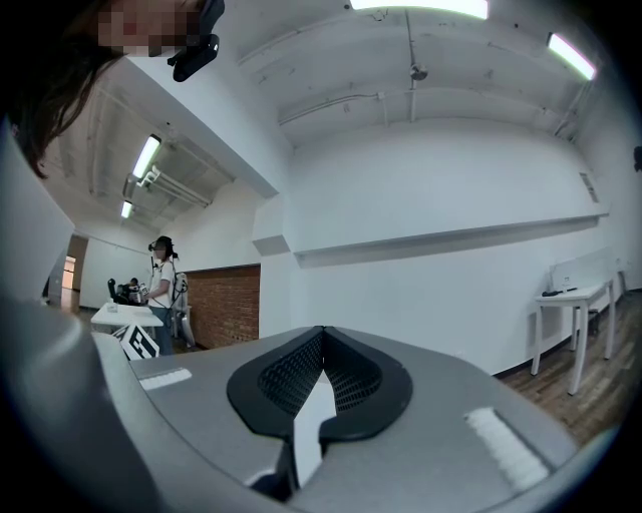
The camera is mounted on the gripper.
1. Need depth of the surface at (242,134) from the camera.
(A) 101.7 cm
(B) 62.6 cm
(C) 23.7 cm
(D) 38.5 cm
(A)
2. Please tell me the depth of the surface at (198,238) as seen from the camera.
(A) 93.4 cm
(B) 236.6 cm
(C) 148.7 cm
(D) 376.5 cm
(B)
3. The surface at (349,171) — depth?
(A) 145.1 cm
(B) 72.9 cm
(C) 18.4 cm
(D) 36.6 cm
(A)
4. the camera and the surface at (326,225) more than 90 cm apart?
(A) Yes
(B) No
(A)
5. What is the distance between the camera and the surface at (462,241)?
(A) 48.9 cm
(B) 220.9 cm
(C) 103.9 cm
(C)
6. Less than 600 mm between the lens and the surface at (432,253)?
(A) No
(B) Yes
(A)
